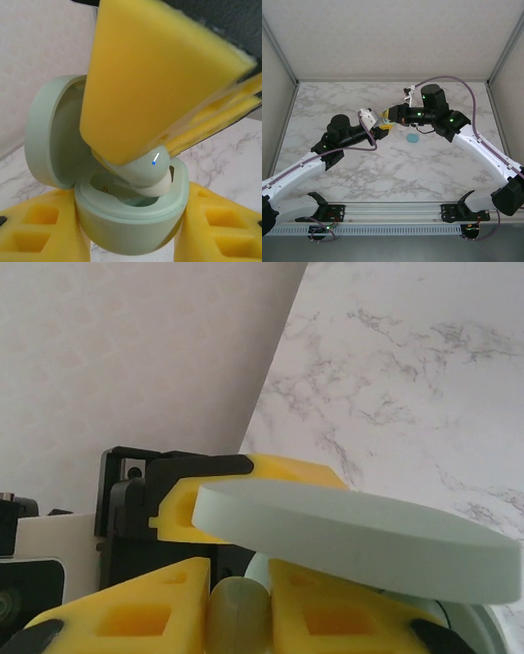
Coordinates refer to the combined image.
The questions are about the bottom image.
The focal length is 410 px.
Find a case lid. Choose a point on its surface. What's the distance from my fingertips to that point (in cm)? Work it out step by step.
Where the fingertips would meet: at (238, 576), depth: about 9.3 cm
Case lid: at (361, 537), depth: about 5.7 cm
Ahead = object depth - fingertip depth = 5.7 - 9.3 = -3.6 cm
Right of the fingertips: about 1.7 cm
Down from the fingertips: about -1.9 cm
Straight-line distance = sqrt(ahead^2 + right^2 + down^2) = sqrt((-3.6)^2 + 1.7^2 + (-1.9)^2) = 4.4 cm
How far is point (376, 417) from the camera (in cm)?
47.8
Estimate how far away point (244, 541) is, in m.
0.07
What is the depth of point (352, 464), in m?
0.49
